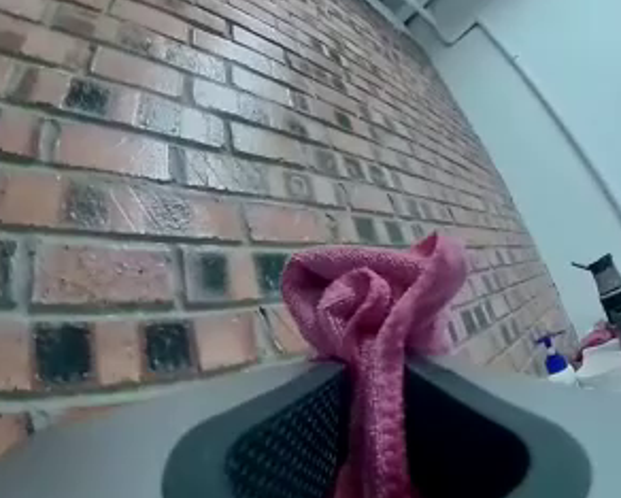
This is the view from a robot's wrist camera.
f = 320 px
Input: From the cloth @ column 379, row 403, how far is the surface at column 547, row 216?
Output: 1484 mm
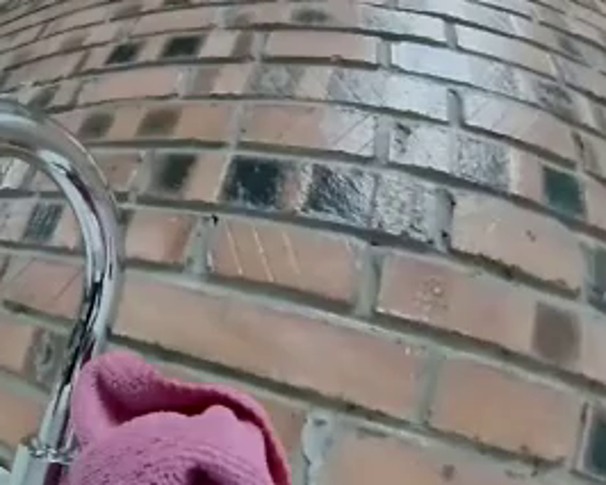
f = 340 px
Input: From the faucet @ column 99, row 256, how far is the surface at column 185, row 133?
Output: 191 mm
